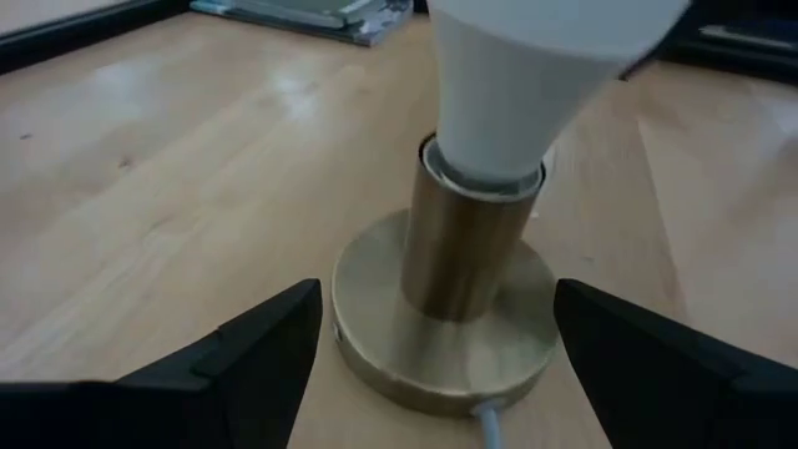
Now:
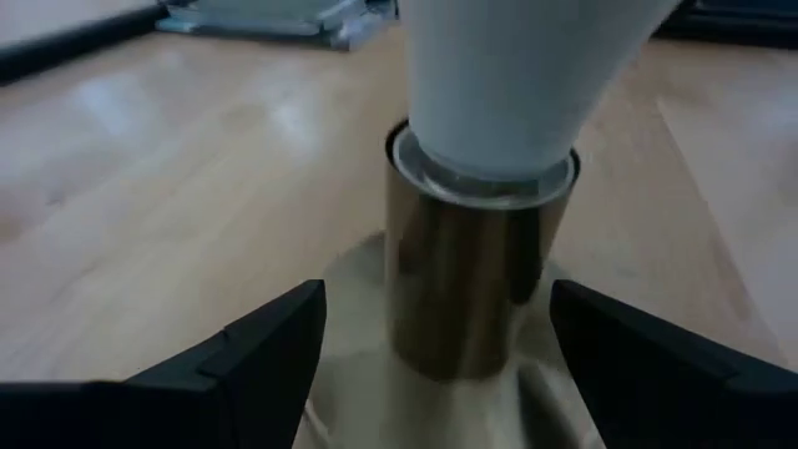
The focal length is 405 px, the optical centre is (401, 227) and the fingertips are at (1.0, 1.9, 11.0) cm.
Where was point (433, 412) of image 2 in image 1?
[426, 343]
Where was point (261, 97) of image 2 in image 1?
[286, 86]
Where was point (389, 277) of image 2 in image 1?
[408, 245]
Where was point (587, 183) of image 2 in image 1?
[566, 187]
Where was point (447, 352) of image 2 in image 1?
[440, 301]
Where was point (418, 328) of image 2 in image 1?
[424, 281]
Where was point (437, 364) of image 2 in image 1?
[432, 310]
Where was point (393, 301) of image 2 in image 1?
[408, 262]
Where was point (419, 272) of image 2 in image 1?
[429, 242]
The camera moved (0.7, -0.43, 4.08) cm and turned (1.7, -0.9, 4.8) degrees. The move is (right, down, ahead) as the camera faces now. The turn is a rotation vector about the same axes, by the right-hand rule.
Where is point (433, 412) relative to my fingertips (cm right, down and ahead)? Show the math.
Match in image 1: (426, 343)
Lens distortion: small
With the camera's turn undone = (426, 343) rotated by (-1.7, 0.9, -4.8) degrees = (443, 353)
Shift in y = 353 - 412 = -59 px
Pixels from centre = 353 - 227 = 126 px
Depth = (focal length * move down - pixels from centre * move ahead) / shift = (405 * (-0.43) - 126 * 4.08) / (-59) = (-174.15 - 514.08) / (-59) = -688.23 / (-59) = 11.7 cm
Right of the camera = (x - centre x) * depth / focal length = (433 - 401) * 11.7 / 405 = 0.9 cm
Down from the camera = (y - centre y) * depth / focal length = (412 - 227) * 11.7 / 405 = 5.3 cm
From the fingertips = (right, down, depth) - fingertips = (0.9, 5.3, 11.7) - (1.0, 1.9, 11.0) = (-0.1, 3.4, 0.7) cm
Would closing now pinch that exact spot? no
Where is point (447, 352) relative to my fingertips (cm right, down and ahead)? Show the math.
Match in image 1: (440, 301)
Lens distortion: small
With the camera's turn undone = (440, 301) rotated by (-1.7, 0.9, -4.8) degrees = (453, 310)
Shift in y = 310 - 352 = -42 px
Pixels from centre = 310 - 227 = 83 px
Depth = (focal length * move down - pixels from centre * move ahead) / shift = (405 * (-0.43) - 83 * 4.08) / (-42) = (-174.15 - 338.64) / (-42) = -512.79 / (-42) = 12.2 cm
Right of the camera = (x - centre x) * depth / focal length = (447 - 401) * 12.2 / 405 = 1.4 cm
Down from the camera = (y - centre y) * depth / focal length = (352 - 227) * 12.2 / 405 = 3.8 cm
From the fingertips = (right, down, depth) - fingertips = (1.4, 3.8, 12.2) - (1.0, 1.9, 11.0) = (0.4, 1.9, 1.2) cm
Would closing now pinch that exact spot? no
